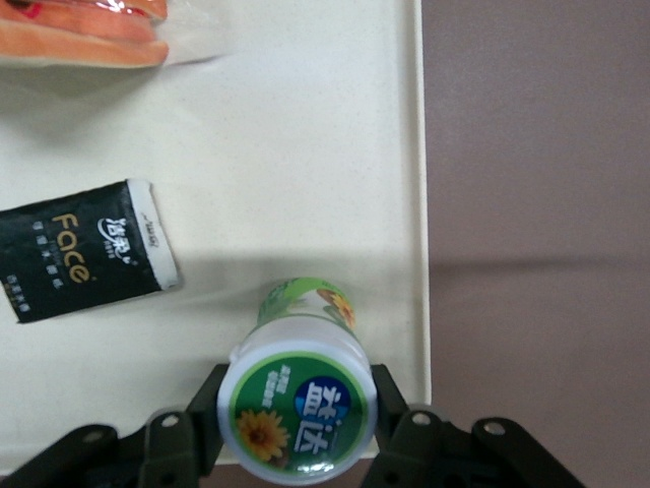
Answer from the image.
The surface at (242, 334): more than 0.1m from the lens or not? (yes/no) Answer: yes
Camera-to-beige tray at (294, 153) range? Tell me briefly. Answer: Close to 0.198m.
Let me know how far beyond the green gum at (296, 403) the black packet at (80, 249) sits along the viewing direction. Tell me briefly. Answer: About 0.049m further away.
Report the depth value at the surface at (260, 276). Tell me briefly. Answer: About 0.208m.
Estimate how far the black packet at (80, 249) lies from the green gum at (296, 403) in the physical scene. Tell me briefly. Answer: roughly 0.124m
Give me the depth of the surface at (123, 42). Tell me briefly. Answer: 0.163m or so.
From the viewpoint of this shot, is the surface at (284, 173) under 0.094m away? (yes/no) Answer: no
